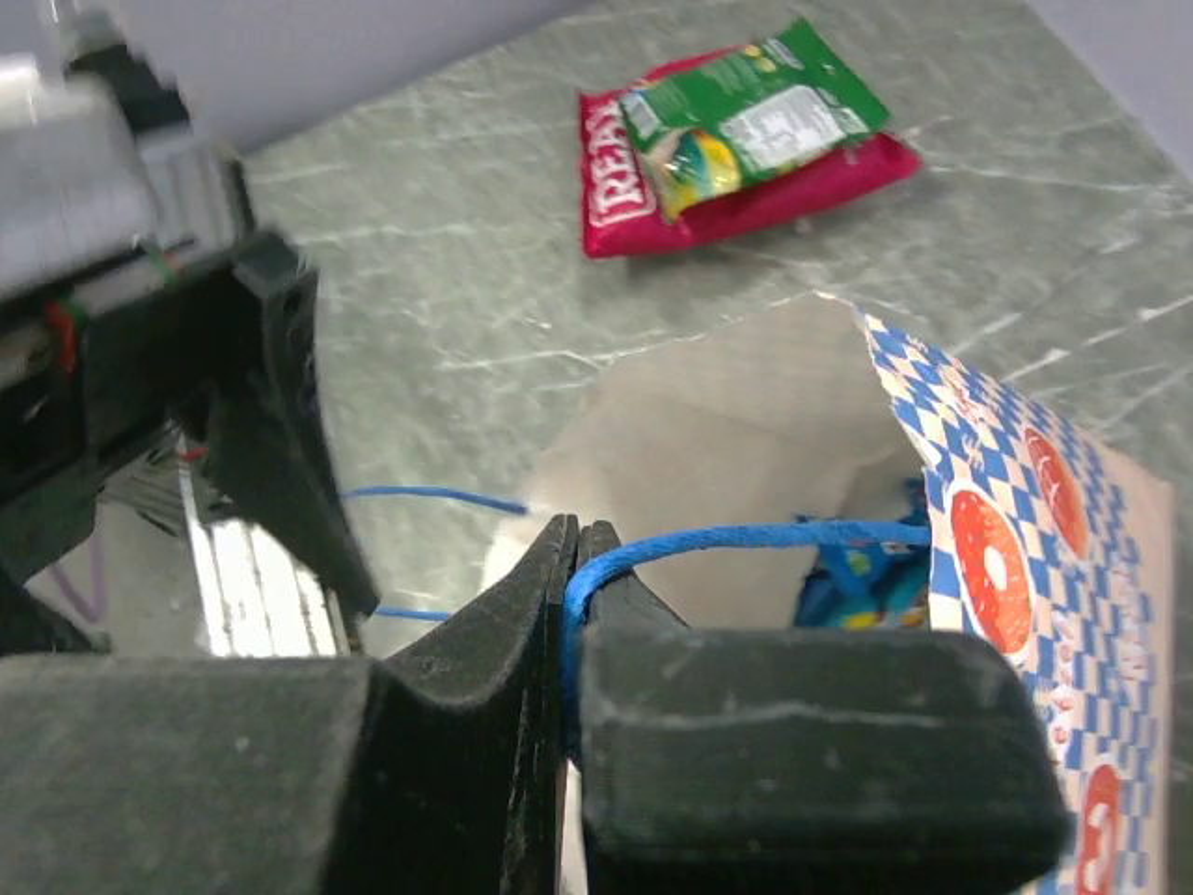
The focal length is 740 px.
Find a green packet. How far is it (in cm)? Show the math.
Pixel: (722, 125)
Opposite edges: (639, 158), (851, 71)
Size in the image = sqrt((851 - 639)^2 + (158 - 71)^2) = 229 px
Actual size ≈ 17.1 cm
Distance = focal length * actual size / size in the image = 740 * 17.1 / 229 = 55.3 cm
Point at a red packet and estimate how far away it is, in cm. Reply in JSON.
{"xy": [623, 222], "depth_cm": 54.4}
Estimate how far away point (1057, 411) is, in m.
0.51
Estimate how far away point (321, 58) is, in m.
0.68
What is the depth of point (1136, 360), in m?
0.51
